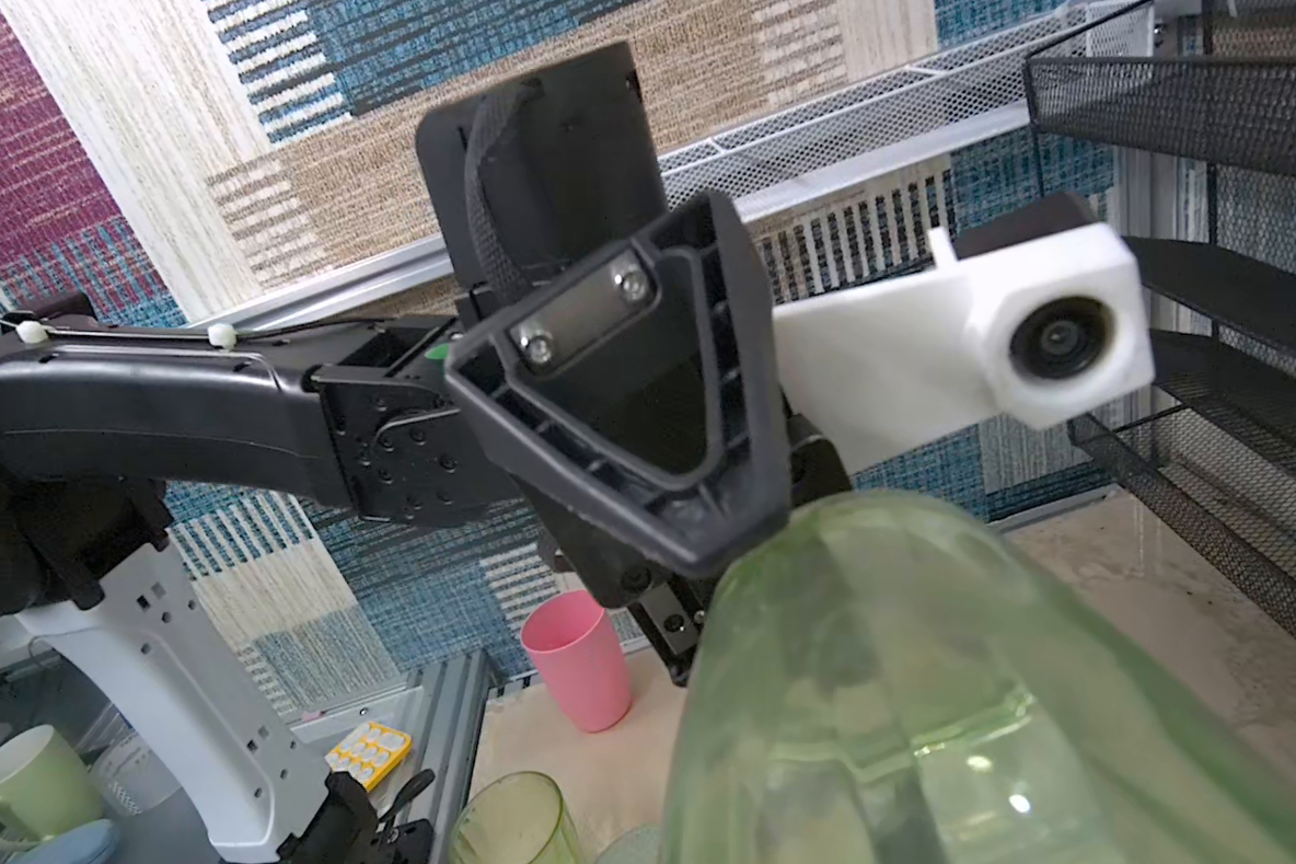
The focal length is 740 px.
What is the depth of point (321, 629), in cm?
82.4
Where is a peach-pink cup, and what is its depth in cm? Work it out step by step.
Location: (568, 636)
Edges: (548, 601), (616, 722)
Apparent span = √((616 - 548)² + (722 - 601)²) = 139 px
Real span ≈ 11.9 cm
Depth = focal length × real span / apparent span = 740 × 11.9 / 139 = 63.4 cm
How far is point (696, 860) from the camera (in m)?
0.07
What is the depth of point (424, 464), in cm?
26.4
